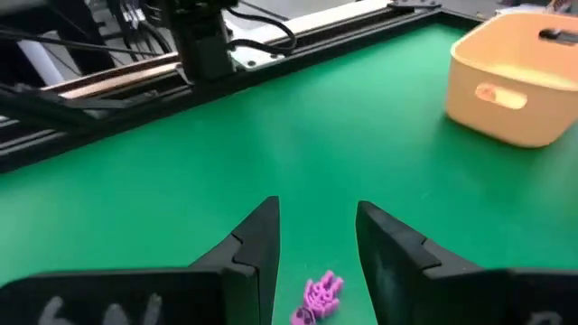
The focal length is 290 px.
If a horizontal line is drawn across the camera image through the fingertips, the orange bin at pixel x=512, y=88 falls above it.
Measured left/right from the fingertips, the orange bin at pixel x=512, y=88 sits 14.9 centimetres right.
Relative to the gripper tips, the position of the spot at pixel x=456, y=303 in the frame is lower.
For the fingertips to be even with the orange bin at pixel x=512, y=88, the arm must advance 11.9 centimetres.
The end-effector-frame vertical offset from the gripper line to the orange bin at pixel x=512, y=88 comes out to 3.2 centimetres up.
